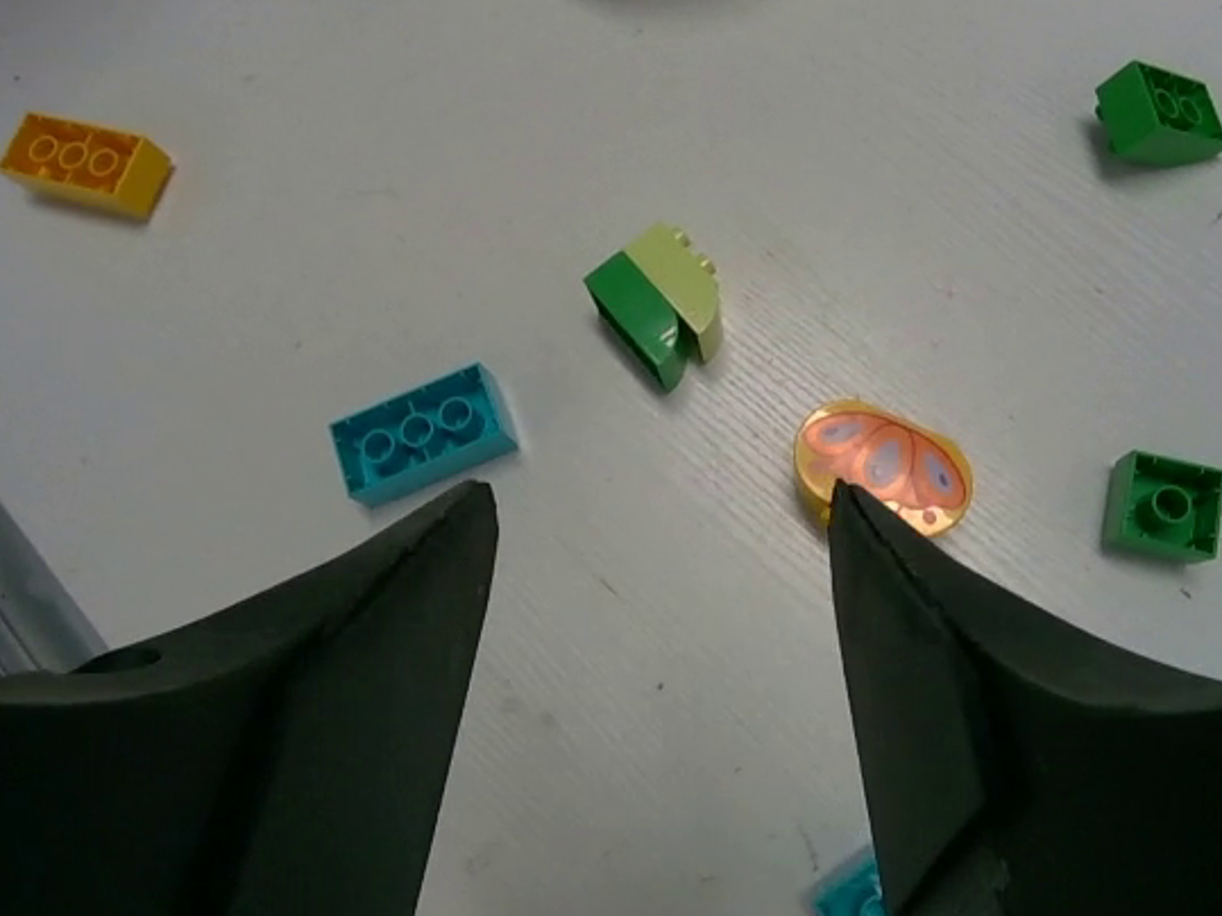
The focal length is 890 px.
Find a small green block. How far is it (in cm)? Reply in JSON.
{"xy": [1164, 504], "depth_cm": 31.4}
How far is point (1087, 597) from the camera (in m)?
0.319
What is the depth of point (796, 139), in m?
0.384
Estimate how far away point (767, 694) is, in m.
0.321
